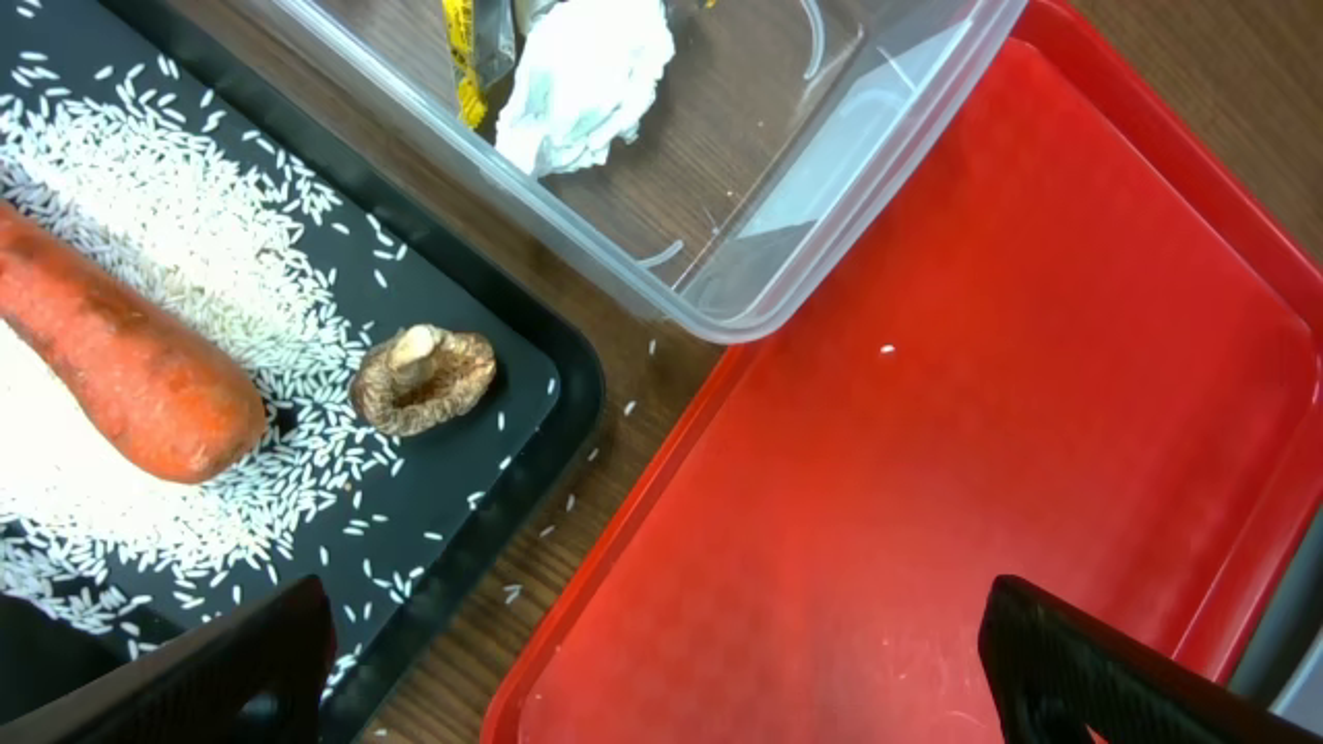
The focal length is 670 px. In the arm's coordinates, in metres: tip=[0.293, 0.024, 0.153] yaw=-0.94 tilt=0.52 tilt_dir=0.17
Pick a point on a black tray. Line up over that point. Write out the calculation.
Black tray: at (470, 292)
Where the gripper would land: (555, 466)
Error right in the image: about -0.031 m
Error up in the image: about 0.064 m
Image right, in the arm's axes = (cos(yaw), sin(yaw)) = (cos(-0.94), sin(-0.94)) = (0.590, -0.808)
Image up, in the arm's axes = (-sin(yaw), cos(yaw)) = (0.808, 0.590)
Move = error right * image right + error up * image up = -0.031 * (0.590, -0.808) + 0.064 * (0.808, 0.590) = (0.033, 0.063) m
New position = tip + move = (0.293, 0.024) + (0.033, 0.063) = (0.326, 0.087) m
Distance to move = sqrt(0.033^2 + 0.063^2) = 0.071 m
Lined up already (within 0.02 m)? 0.071 >= 0.02, so no
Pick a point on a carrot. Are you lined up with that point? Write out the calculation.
Carrot: at (168, 395)
Where the gripper would land: (555, 466)
Error right in the image: about -0.112 m
Error up in the image: about 0.026 m
Image right, in the arm's axes = (cos(yaw), sin(yaw)) = (cos(-0.94), sin(-0.94)) = (0.590, -0.808)
Image up, in the arm's axes = (-sin(yaw), cos(yaw)) = (0.808, 0.590)
Move = error right * image right + error up * image up = -0.112 * (0.590, -0.808) + 0.026 * (0.808, 0.590) = (-0.045, 0.106) m
New position = tip + move = (0.293, 0.024) + (-0.045, 0.106) = (0.248, 0.130) m
Distance to move = sqrt((-0.045)^2 + 0.106^2) = 0.115 m
Lined up (within 0.02 m)? 0.115 >= 0.02, so no
